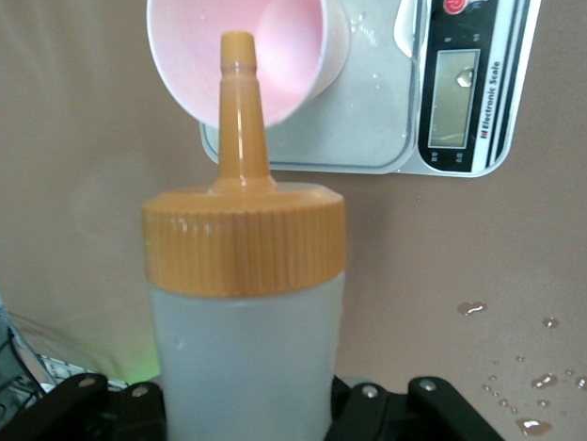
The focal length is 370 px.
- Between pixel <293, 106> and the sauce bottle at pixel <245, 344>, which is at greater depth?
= pixel <293, 106>
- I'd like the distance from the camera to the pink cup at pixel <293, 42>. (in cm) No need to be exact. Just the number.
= 21
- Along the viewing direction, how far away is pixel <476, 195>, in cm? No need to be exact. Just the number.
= 25
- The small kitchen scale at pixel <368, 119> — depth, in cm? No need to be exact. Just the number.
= 22
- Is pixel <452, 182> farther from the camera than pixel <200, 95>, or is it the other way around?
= pixel <452, 182>
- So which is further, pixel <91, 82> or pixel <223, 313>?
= pixel <91, 82>
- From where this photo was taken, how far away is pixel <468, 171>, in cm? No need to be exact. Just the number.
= 22
